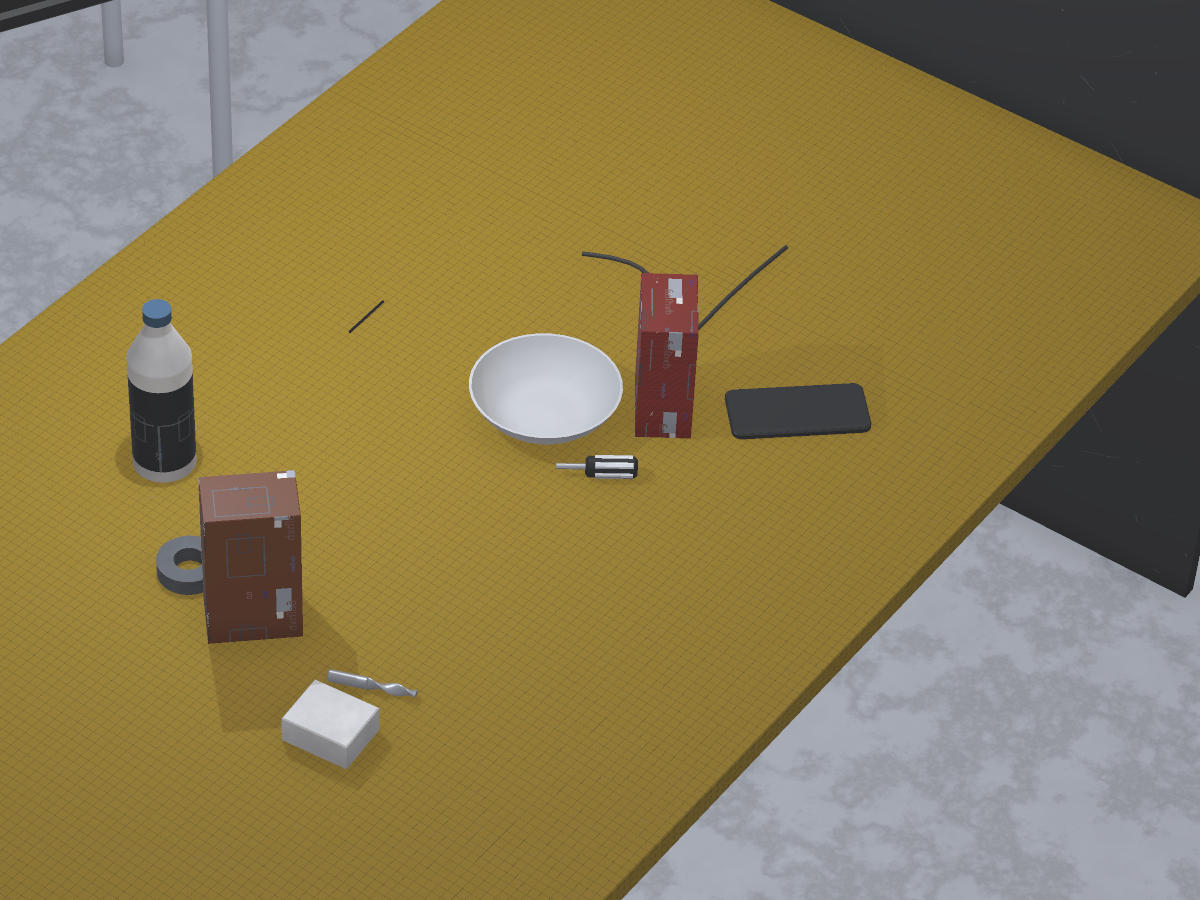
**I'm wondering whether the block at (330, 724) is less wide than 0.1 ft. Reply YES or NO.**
NO

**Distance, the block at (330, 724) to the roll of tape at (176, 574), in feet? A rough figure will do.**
about 1 ft

